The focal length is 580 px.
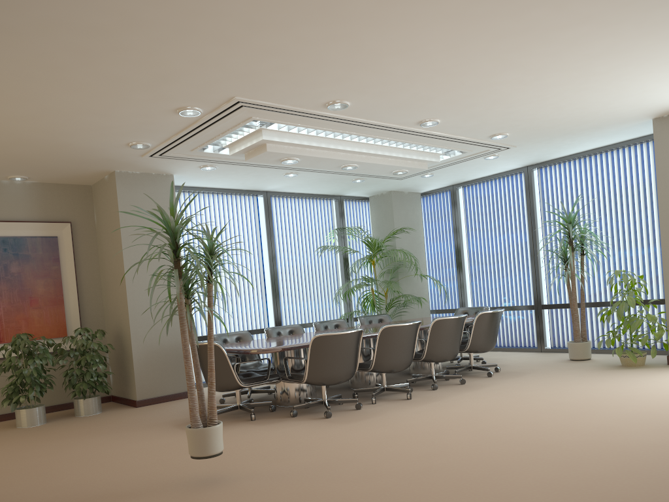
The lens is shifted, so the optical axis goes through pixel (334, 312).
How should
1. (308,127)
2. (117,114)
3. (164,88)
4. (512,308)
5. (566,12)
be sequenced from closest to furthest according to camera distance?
1. (566,12)
2. (164,88)
3. (117,114)
4. (308,127)
5. (512,308)

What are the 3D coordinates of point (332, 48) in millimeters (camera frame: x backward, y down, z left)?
(-4271, -1958, 12)

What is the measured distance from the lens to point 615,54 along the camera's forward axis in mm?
4878

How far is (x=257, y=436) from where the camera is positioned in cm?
522

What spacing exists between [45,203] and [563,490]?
719 centimetres

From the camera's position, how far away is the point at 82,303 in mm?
7917

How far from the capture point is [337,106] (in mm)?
5503

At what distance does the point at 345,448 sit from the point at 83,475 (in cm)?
203

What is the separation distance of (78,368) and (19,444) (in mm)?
1590

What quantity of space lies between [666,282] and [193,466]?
6047 millimetres

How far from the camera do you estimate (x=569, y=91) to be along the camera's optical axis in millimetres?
5763

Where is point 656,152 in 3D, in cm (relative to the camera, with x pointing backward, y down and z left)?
(-708, -196, -395)

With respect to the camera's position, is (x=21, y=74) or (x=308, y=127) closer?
(x=21, y=74)

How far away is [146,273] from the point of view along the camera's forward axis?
7.54 metres

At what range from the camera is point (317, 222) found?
34.1 feet

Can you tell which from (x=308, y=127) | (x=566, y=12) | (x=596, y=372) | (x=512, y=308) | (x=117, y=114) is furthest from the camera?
(x=512, y=308)

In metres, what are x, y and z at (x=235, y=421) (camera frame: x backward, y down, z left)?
(-5.97, 1.13, 1.03)

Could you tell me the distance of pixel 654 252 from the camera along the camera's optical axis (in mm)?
8129

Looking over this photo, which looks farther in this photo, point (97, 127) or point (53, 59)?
point (97, 127)

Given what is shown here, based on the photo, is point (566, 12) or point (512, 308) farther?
point (512, 308)

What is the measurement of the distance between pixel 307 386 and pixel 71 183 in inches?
171

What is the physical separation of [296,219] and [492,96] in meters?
4.93

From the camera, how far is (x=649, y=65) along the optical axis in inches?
205
